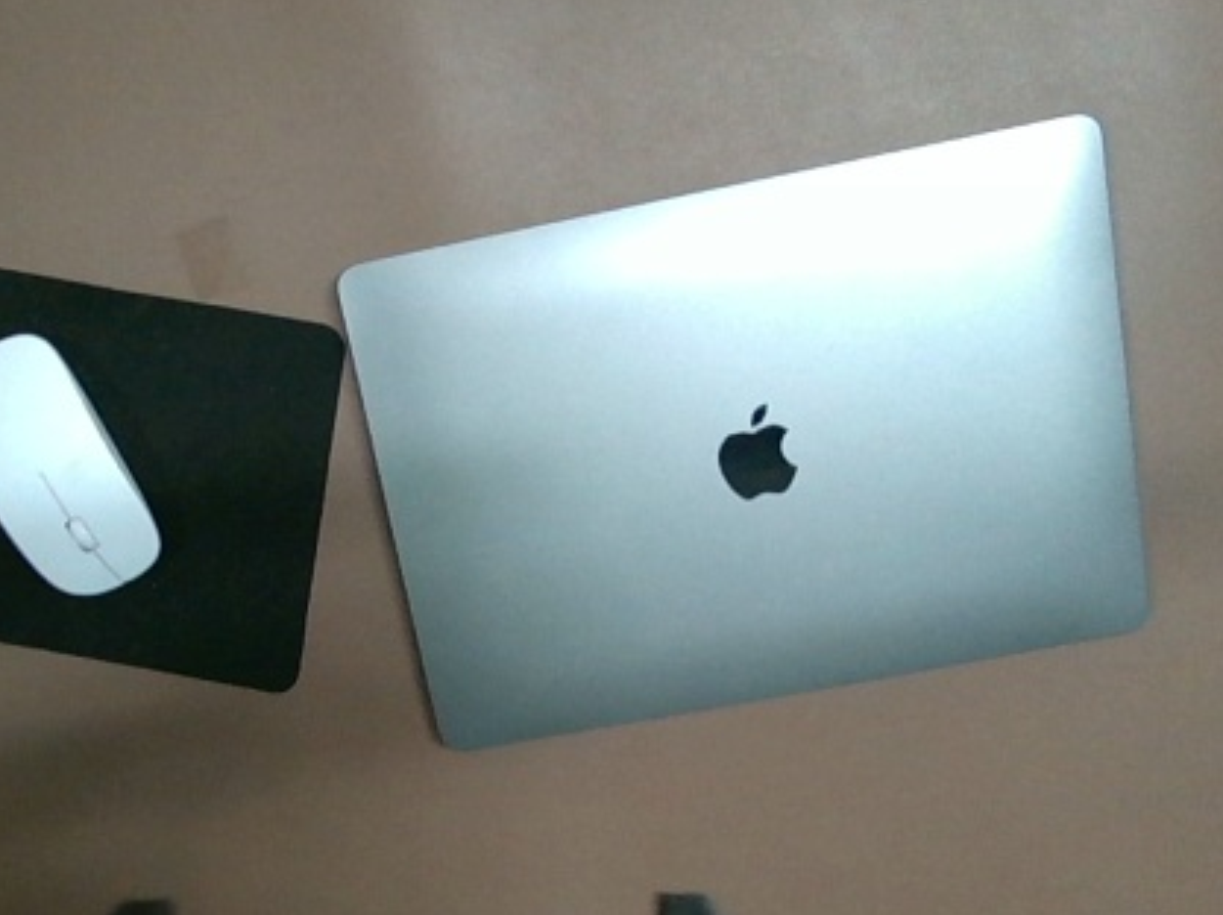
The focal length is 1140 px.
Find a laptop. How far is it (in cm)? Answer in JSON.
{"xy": [769, 438], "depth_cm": 46.2}
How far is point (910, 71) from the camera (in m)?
0.44
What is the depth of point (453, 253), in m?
0.45
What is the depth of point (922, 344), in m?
0.45
